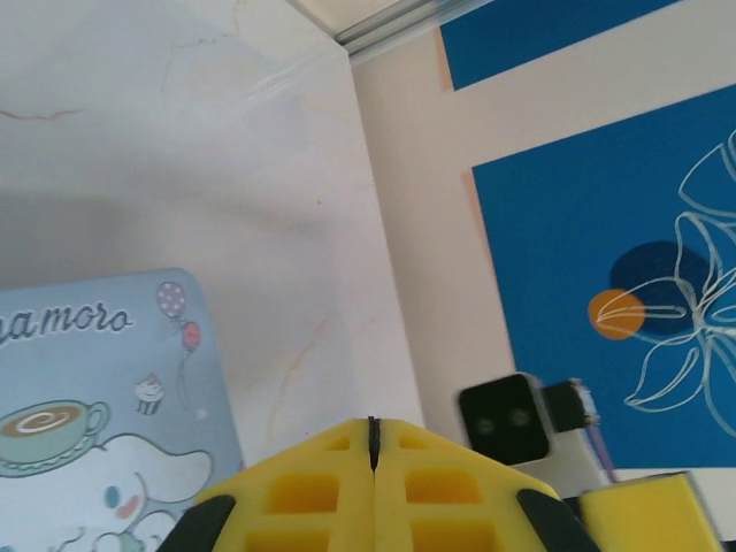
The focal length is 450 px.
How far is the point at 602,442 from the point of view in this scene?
1.846 feet

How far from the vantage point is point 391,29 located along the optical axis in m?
0.644

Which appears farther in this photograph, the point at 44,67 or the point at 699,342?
the point at 699,342

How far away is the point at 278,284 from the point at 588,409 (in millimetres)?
270

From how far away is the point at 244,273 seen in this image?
1.199 ft

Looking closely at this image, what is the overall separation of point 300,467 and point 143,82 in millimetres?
328

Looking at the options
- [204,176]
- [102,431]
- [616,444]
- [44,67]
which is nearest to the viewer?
[102,431]

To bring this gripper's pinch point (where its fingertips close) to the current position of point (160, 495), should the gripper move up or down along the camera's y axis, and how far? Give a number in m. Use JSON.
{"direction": "down", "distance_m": 0.055}

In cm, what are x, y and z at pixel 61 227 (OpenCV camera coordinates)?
(-16.8, -2.6, 24.5)

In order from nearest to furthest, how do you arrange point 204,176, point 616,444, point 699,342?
point 204,176
point 699,342
point 616,444

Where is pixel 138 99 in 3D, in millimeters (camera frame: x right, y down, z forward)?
(-158, -121, 308)

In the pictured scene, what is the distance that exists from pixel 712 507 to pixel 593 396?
0.167 meters

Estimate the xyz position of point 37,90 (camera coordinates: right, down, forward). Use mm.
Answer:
(-184, -103, 248)

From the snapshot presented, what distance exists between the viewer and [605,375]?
559 millimetres

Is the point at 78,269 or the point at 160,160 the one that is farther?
the point at 160,160

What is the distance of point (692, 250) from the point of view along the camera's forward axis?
51.4 centimetres

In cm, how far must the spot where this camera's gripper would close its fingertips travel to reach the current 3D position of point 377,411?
43.0

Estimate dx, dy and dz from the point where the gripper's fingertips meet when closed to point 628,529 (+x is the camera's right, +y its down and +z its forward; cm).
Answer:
(6.6, 3.1, 2.2)

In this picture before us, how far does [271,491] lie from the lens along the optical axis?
0.218 feet

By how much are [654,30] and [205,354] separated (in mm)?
609

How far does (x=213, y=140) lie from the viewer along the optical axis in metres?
0.365

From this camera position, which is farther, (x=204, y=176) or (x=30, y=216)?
(x=204, y=176)

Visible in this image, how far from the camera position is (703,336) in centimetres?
51.2

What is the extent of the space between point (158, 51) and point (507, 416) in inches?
13.49

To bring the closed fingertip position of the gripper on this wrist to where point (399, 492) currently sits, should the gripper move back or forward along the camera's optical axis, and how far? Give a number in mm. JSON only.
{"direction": "back", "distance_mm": 29}

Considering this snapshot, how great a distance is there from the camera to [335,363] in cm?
45.3

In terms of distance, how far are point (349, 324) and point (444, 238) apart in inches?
8.82
